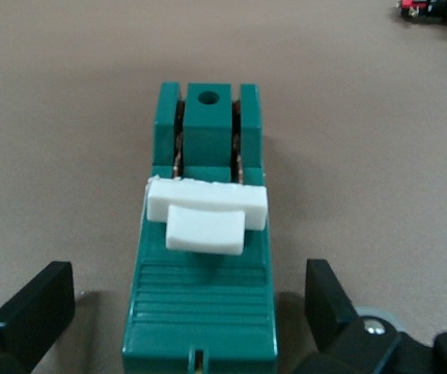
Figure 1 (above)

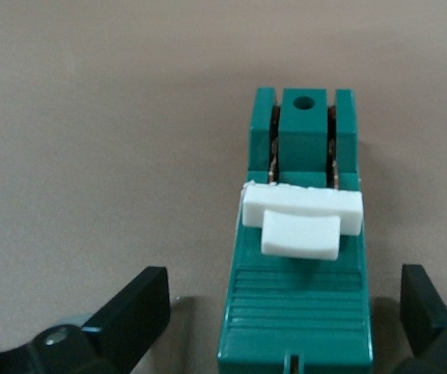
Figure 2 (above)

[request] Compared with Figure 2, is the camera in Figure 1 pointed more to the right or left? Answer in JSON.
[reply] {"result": "right"}
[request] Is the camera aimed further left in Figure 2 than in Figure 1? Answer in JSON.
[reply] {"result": "yes"}
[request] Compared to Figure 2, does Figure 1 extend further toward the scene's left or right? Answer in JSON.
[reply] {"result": "right"}
